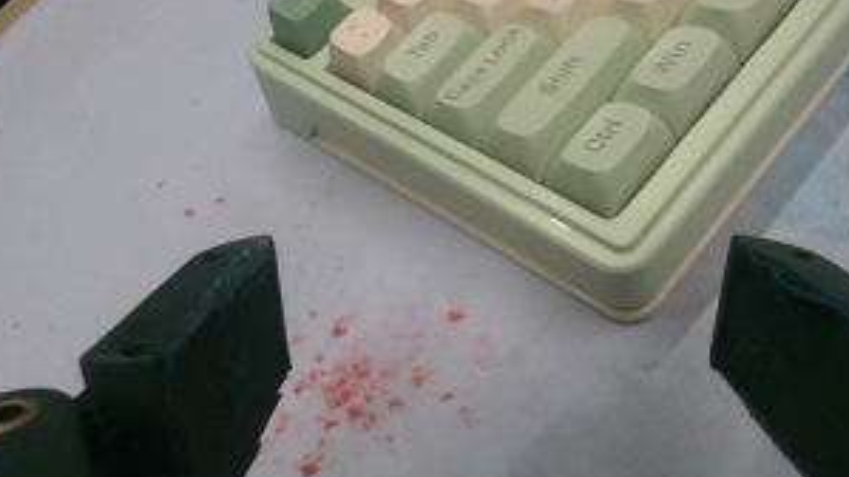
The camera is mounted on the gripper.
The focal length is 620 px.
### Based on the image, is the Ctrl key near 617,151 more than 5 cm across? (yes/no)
no

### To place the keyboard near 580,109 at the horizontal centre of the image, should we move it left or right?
left

